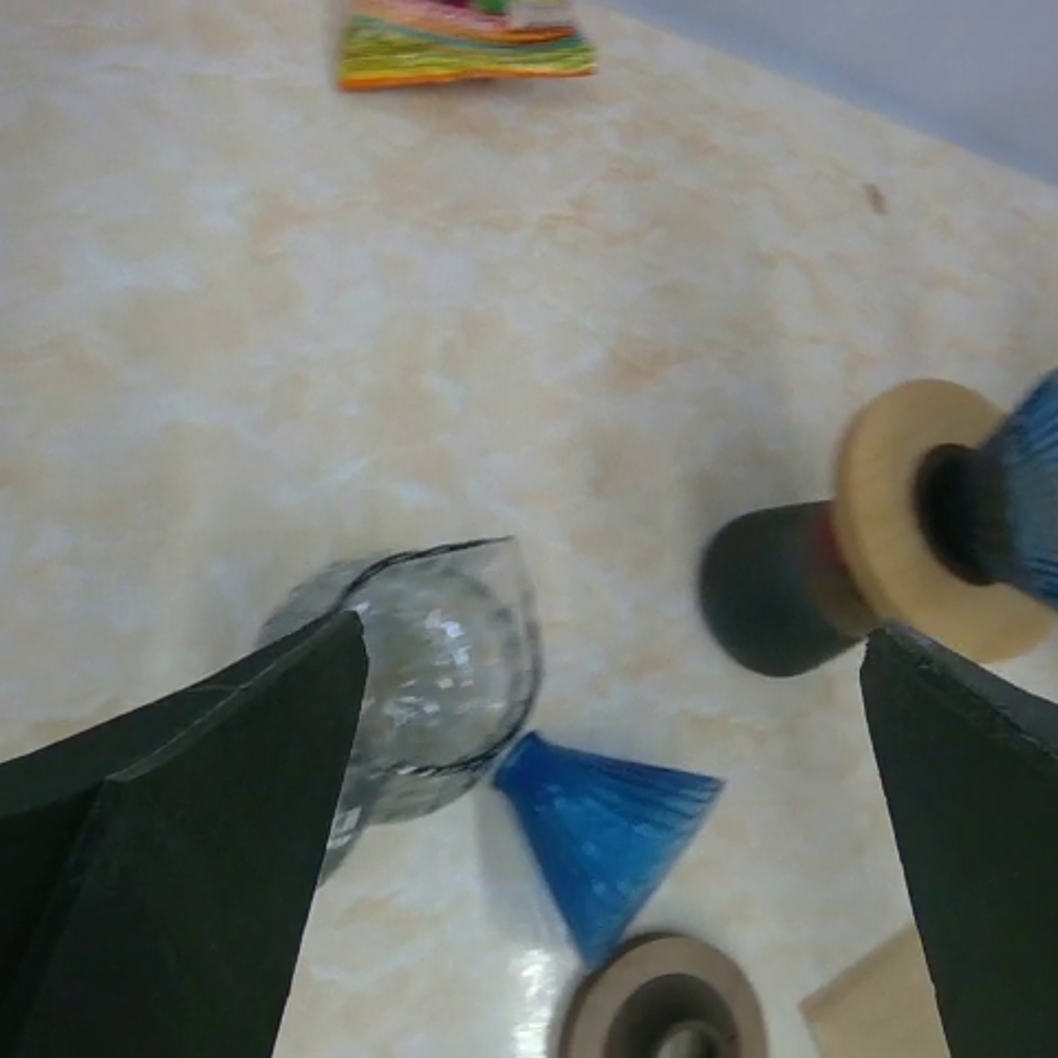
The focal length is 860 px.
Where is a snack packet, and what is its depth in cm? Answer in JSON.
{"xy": [397, 42], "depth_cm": 43.8}
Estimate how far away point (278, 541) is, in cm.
37.1
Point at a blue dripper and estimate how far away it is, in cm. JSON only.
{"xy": [607, 825], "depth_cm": 35.3}
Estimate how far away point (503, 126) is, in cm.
48.2
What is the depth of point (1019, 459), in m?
0.32
